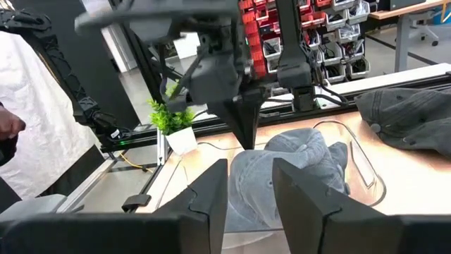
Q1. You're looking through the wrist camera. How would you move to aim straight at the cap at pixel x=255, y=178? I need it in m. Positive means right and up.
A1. (0.017, -0.069)

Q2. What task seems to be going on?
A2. Robot arms seem to be handling soft grey fabric items on a table.

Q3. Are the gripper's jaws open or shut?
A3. The jaws at the bottom of the view are open.

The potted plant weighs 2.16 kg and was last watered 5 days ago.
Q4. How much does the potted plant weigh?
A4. The potted plant weighs 2.16 kg.

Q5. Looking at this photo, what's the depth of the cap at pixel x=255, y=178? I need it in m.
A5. 0.224

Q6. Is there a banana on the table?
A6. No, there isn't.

